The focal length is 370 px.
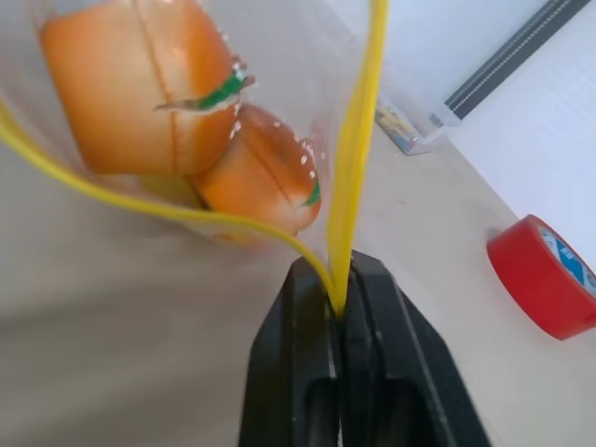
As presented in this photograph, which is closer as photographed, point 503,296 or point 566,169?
point 503,296

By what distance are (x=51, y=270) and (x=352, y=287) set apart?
3.64 inches

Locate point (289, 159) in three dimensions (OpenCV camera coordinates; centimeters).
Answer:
(-0.2, -2.0, 12.0)

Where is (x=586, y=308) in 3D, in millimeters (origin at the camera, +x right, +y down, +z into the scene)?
(238, 71, 295)

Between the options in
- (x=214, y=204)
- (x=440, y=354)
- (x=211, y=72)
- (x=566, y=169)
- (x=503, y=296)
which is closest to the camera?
(x=440, y=354)

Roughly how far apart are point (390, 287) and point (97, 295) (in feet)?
0.297

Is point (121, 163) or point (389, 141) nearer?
point (121, 163)

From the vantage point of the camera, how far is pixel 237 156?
0.109m

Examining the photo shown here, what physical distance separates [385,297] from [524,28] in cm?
74.6

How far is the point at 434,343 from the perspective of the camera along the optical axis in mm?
63

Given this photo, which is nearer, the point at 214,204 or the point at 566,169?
the point at 214,204

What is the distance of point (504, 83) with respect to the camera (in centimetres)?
64.8

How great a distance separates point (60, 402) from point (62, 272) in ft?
0.124

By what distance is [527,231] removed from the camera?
336 mm

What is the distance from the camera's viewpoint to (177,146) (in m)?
0.087

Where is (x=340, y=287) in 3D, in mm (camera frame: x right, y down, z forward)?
(9, 12, 70)

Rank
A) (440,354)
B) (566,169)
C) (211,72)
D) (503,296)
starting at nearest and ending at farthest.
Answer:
(440,354)
(211,72)
(503,296)
(566,169)

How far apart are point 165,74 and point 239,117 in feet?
0.121

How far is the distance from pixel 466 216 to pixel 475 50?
439 millimetres

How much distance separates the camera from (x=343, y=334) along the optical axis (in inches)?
2.55

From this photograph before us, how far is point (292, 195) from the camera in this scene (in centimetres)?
11.9

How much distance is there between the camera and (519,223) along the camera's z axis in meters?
0.353

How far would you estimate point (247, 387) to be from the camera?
61 mm
